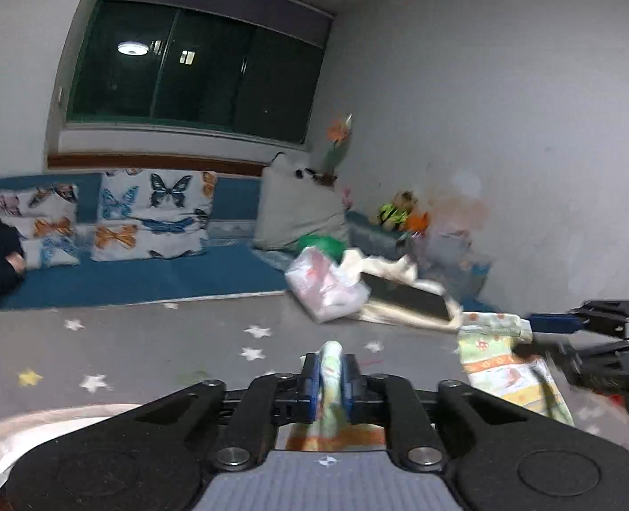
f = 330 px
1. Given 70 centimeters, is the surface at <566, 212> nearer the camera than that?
no
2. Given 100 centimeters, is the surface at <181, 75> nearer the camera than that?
no
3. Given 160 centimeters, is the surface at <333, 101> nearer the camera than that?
no
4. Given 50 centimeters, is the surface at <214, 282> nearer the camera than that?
no
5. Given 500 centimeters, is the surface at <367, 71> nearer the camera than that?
yes
